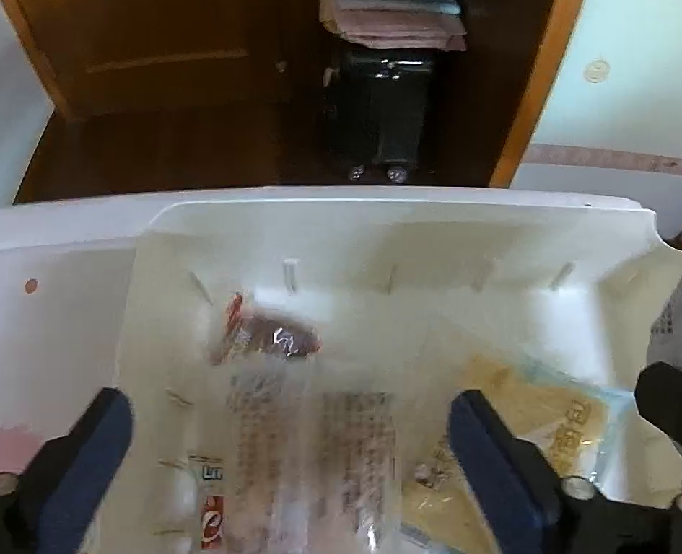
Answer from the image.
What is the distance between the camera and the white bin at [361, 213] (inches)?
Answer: It's roughly 8.4 inches from the lens.
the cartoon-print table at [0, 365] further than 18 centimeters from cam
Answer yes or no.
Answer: Yes.
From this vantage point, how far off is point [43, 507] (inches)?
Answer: Roughly 2.2 inches from the viewpoint.
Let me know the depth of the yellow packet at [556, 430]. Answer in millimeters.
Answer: The camera is 213 millimeters from the yellow packet at [556, 430].
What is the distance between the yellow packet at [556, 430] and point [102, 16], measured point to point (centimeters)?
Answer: Roughly 136.2 centimeters.
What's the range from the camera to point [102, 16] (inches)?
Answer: Looks like 38.1 inches.
